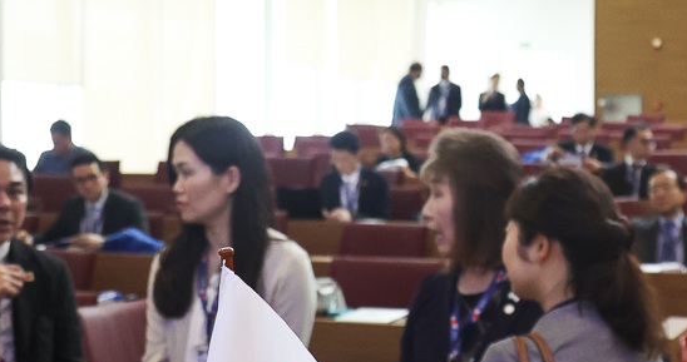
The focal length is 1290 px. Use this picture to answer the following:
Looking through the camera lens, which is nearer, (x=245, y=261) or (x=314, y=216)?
(x=245, y=261)

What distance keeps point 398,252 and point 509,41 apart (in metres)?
16.8

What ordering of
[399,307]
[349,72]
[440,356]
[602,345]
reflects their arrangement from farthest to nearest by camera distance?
[349,72] > [399,307] > [440,356] > [602,345]

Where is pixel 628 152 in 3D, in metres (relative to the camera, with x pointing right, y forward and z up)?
(2.19, 9.89, 0.22)

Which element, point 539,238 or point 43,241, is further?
point 43,241

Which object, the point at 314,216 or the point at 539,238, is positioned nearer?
the point at 539,238

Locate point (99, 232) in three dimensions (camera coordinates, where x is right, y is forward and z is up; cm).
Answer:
(-138, 743, -29)

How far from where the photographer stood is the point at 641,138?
10.00 m

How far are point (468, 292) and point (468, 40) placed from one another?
67.4 feet

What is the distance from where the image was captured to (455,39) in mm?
22467

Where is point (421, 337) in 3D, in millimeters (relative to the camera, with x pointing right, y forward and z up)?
(141, 2313, -281)

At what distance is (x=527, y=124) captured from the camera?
17354 mm

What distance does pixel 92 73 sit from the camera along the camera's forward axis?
44.4 feet

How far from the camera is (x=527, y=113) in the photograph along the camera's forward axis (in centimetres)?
1809

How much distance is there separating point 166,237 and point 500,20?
1560cm

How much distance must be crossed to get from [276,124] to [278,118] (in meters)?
0.14

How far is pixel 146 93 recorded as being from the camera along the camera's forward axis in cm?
1446

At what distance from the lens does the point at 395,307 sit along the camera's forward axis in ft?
17.0

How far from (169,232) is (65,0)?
6116 mm

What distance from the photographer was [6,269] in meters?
2.40

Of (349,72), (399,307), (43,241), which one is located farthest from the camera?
(349,72)

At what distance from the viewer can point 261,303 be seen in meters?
1.32

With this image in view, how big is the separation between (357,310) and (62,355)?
236 cm
